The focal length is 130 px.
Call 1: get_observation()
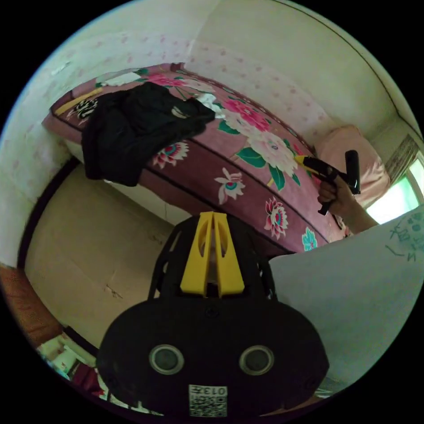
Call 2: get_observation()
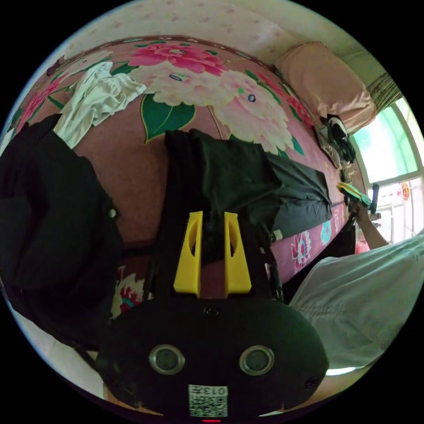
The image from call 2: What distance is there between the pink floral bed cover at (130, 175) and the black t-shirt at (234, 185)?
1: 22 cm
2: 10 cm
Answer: 1
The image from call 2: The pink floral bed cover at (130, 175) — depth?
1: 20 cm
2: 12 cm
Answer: 1
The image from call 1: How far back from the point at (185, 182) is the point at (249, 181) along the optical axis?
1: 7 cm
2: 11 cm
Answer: 2
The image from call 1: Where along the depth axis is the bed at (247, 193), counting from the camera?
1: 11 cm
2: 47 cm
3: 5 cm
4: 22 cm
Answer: 2
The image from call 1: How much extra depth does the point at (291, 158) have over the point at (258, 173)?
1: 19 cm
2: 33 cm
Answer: 2
